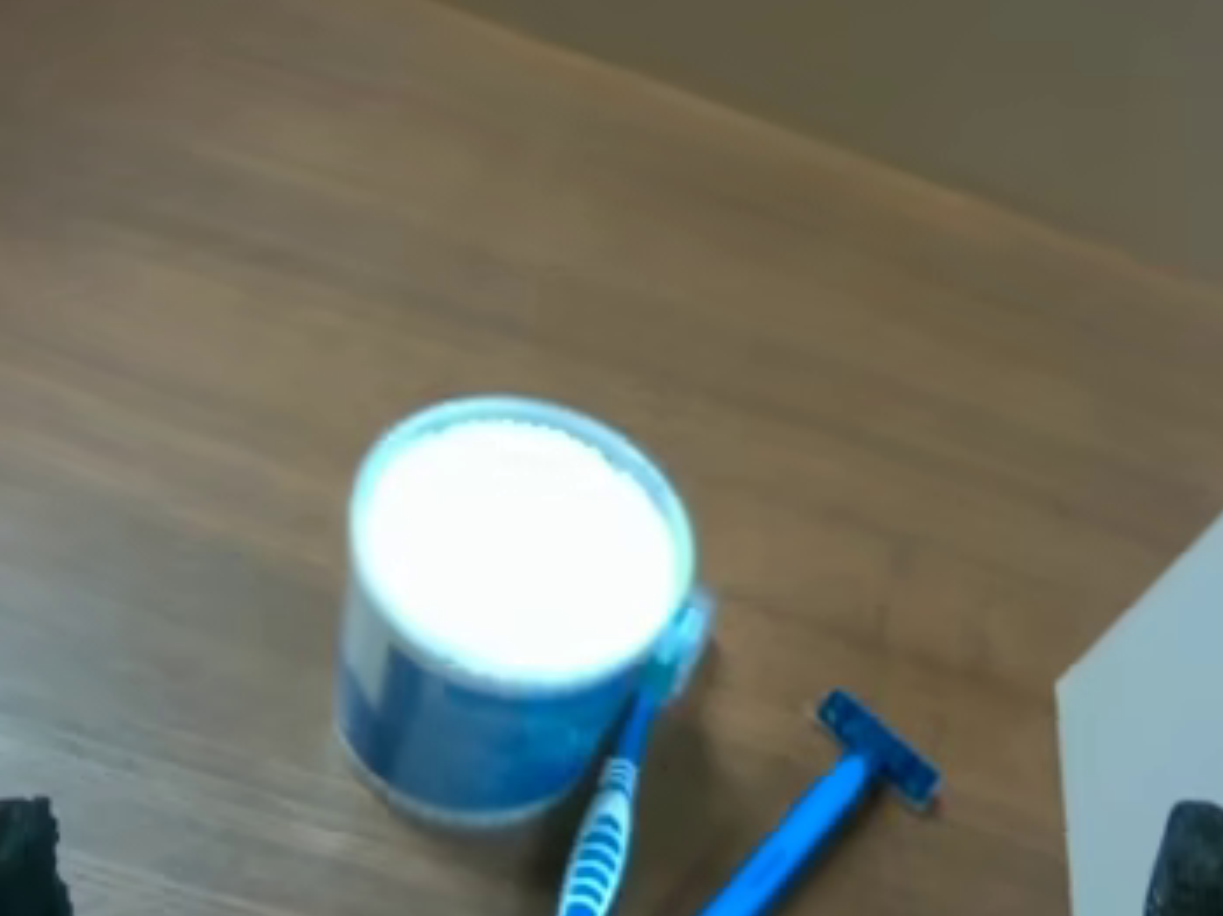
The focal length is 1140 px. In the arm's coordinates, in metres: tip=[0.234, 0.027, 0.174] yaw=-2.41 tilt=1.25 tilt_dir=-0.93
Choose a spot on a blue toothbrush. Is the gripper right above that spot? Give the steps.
Blue toothbrush: pixel (599, 851)
Spot straight below the gripper: below the image
Error right in the image: about 0.045 m
Error up in the image: about 0.090 m
Image right, in the arm's axes = (cos(yaw), sin(yaw)) = (cos(-2.41), sin(-2.41)) = (-0.744, -0.668)
Image up, in the arm's axes = (-sin(yaw), cos(yaw)) = (0.668, -0.744)
Move = error right * image right + error up * image up = 0.045 * (-0.744, -0.668) + 0.090 * (0.668, -0.744) = (0.027, -0.097) m
Goal = tip + move = (0.234, 0.027) + (0.027, -0.097) = (0.261, -0.070) m
Distance to move = sqrt(0.027^2 + (-0.097)^2) = 0.101 m
Lined up (within 0.02 m)? 0.101 >= 0.02, so no
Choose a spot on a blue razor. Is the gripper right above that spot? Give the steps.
Blue razor: pixel (878, 756)
Spot straight below the gripper: below the image
Error right in the image: about 0.131 m
Error up in the image: about 0.131 m
Image right, in the arm's axes = (cos(yaw), sin(yaw)) = (cos(-2.41), sin(-2.41)) = (-0.744, -0.668)
Image up, in the arm's axes = (-sin(yaw), cos(yaw)) = (0.668, -0.744)
Move = error right * image right + error up * image up = 0.131 * (-0.744, -0.668) + 0.131 * (0.668, -0.744) = (-0.010, -0.185) m
Goal = tip + move = (0.234, 0.027) + (-0.010, -0.185) = (0.224, -0.158) m
Distance to move = sqrt((-0.010)^2 + (-0.185)^2) = 0.185 m
Lined up (within 0.02 m)? 0.185 >= 0.02, so no
